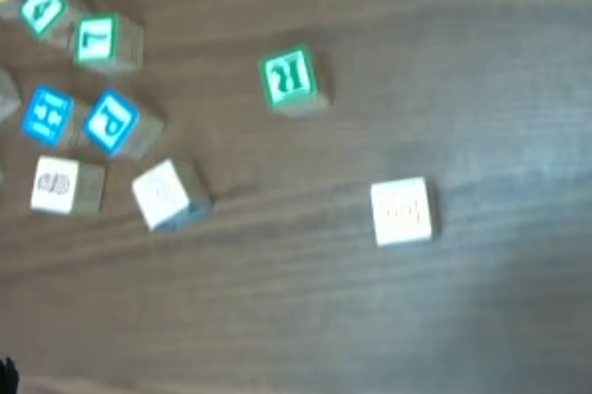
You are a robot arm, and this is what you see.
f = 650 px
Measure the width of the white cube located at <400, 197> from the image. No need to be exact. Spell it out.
one inch
